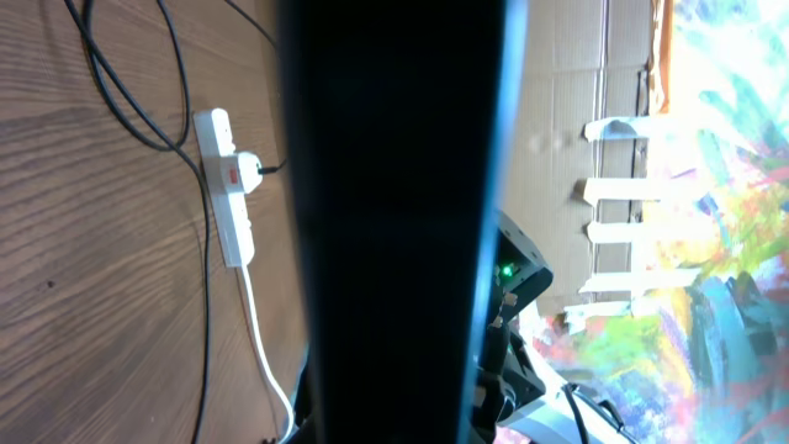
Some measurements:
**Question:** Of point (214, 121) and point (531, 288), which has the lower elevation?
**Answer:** point (214, 121)

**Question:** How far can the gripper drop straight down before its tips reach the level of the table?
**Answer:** around 215 millimeters

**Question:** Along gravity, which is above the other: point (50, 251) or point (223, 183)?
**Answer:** point (223, 183)

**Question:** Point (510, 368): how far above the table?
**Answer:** around 294 millimeters

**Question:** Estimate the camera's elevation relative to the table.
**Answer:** around 216 millimeters

